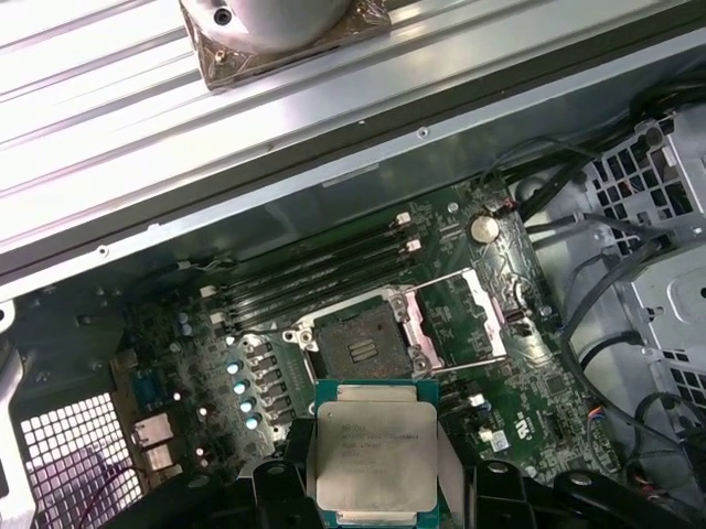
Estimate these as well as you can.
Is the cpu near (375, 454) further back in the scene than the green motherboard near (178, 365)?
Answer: No
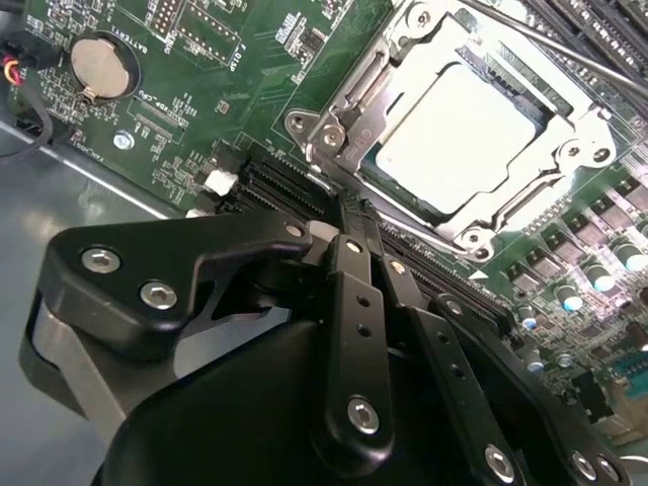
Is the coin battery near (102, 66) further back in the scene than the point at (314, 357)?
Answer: Yes
